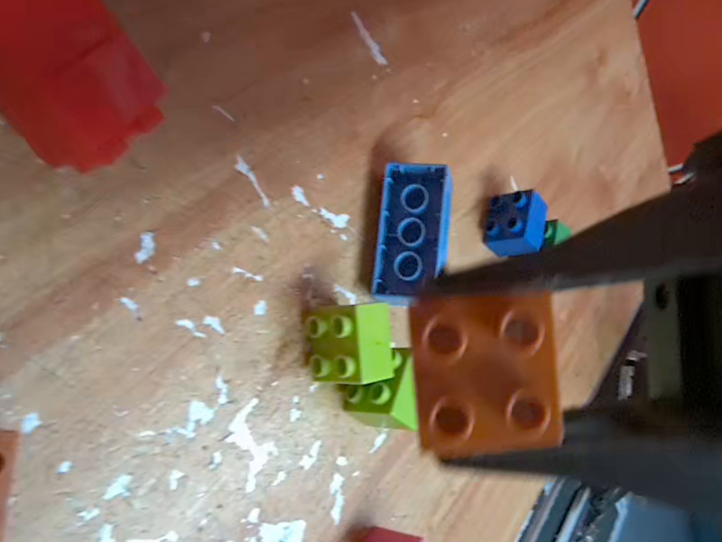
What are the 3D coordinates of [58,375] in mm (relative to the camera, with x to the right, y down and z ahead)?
(-94, 33, 212)

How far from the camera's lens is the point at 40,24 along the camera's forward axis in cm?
19.1

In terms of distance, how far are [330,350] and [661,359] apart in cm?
14.5

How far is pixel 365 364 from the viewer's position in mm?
259

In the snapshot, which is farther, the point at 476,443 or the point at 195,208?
the point at 195,208

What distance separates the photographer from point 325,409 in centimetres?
28.2

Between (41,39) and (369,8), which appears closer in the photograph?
(41,39)

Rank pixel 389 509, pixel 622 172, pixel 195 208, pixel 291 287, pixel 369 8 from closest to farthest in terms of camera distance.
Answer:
pixel 195 208, pixel 291 287, pixel 389 509, pixel 369 8, pixel 622 172

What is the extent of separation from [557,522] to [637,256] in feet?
1.158

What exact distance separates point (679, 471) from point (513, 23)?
1.159 feet

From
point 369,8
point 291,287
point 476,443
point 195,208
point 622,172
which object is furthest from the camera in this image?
point 622,172

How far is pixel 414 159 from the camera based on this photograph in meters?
0.338

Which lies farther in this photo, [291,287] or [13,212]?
[291,287]

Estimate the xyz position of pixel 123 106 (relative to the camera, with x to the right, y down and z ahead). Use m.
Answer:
(-0.068, -0.044, 0.203)

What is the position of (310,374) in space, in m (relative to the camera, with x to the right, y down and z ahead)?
(-0.020, 0.044, 0.278)

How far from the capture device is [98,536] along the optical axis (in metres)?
0.213

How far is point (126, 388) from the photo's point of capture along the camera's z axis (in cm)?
22.5

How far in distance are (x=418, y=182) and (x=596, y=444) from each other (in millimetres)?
189

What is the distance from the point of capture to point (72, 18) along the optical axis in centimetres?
19.6

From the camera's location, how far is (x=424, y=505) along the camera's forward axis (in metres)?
0.322

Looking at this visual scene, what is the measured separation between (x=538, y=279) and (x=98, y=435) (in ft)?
0.525

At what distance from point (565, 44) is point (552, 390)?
40.7 cm

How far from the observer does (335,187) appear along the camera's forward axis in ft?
0.974
